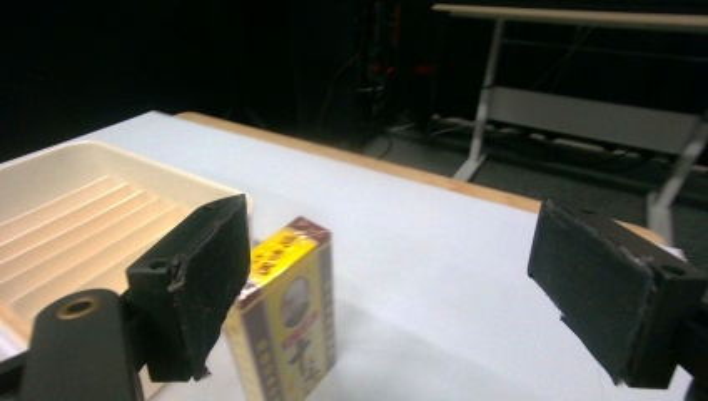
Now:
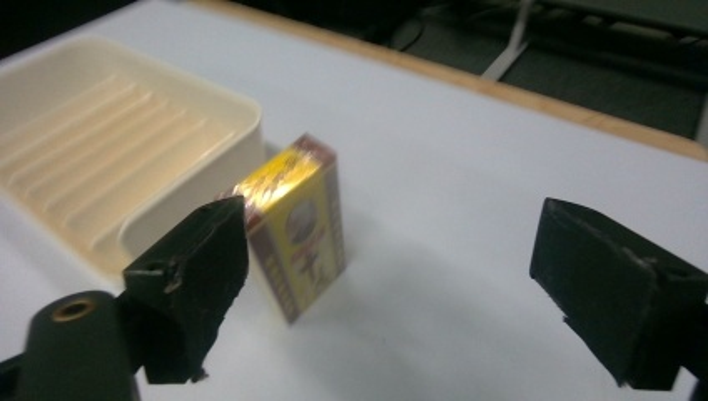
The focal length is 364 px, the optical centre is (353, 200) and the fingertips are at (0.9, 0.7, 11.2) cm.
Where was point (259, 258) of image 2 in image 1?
[251, 341]
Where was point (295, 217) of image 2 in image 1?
[290, 297]
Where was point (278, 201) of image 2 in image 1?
[274, 278]
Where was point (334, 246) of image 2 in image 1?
[325, 335]
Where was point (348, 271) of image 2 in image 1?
[337, 366]
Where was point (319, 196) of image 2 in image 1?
[313, 275]
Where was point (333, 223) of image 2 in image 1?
[325, 307]
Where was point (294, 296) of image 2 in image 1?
[283, 393]
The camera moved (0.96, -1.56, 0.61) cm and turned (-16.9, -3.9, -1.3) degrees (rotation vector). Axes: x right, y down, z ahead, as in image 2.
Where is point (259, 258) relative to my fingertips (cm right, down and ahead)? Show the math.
Same point in image 1: (251, 341)
Lens distortion: small
With the camera's turn undone = (251, 341) rotated by (16.9, 3.9, 1.3) degrees = (281, 224)
Parallax in y = 224 - 258 = -34 px
Pixels from centre = 224 - 200 = 24 px
Depth = (focal length · move down - pixels from centre · move ahead) / parallax = (364 · (-1.56) - 24 · 0.61) / (-34) = (-567.84 - 14.64) / (-34) = -582.48 / (-34) = 17.1 cm
Right of the camera = (x - centre x) · depth / focal length = (259 - 353) · 17.1 / 364 = -4.4 cm
Down from the camera = (y - centre y) · depth / focal length = (258 - 200) · 17.1 / 364 = 2.7 cm
Offset = (right, down, depth) - fingertips = (-4.4, 2.7, 17.1) - (0.9, 0.7, 11.2) = (-5.3, 2.0, 5.9) cm
Would the fingertips close on that exact spot? no
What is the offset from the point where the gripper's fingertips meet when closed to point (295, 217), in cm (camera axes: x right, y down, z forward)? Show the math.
Same point in image 1: (290, 297)
Lens distortion: small
With the camera's turn undone = (290, 297) rotated by (16.9, 3.9, 1.3) degrees = (316, 186)
Parallax in y = 186 - 217 = -31 px
Pixels from centre = 186 - 200 = -14 px
Depth = (focal length · move down - pixels from centre · move ahead) / parallax = (364 · (-1.56) - (-14) · 0.61) / (-31) = (-567.84 - (-8.54)) / (-31) = -559.3 / (-31) = 18.0 cm
Right of the camera = (x - centre x) · depth / focal length = (295 - 353) · 18.0 / 364 = -2.9 cm
Down from the camera = (y - centre y) · depth / focal length = (217 - 200) · 18.0 / 364 = 0.8 cm
Offset = (right, down, depth) - fingertips = (-2.9, 0.8, 18.0) - (0.9, 0.7, 11.2) = (-3.8, 0.1, 6.8) cm
Would the fingertips close on that exact spot? no
